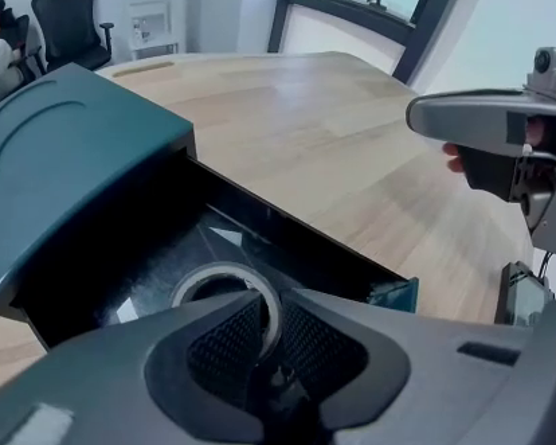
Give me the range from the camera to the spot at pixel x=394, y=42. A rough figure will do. About 0.64 metres
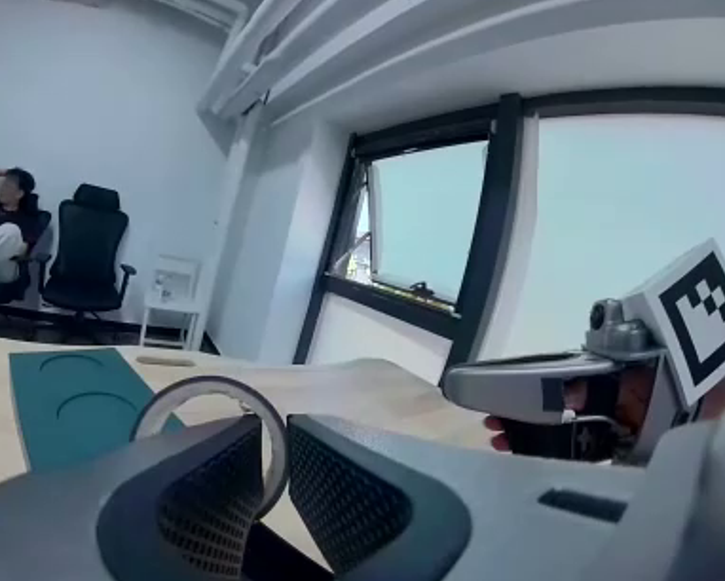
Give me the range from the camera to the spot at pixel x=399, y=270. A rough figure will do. About 1.78 metres
